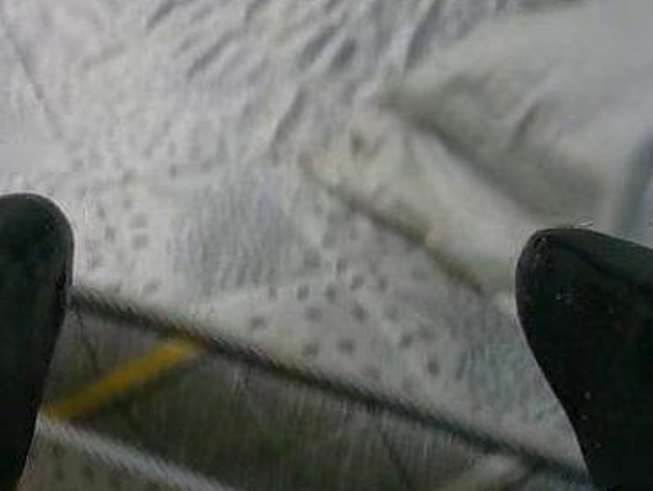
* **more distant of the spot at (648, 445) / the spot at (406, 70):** spot at (406, 70)
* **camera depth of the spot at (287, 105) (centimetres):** 50.5
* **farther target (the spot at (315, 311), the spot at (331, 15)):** spot at (331, 15)
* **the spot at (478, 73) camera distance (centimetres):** 39.2
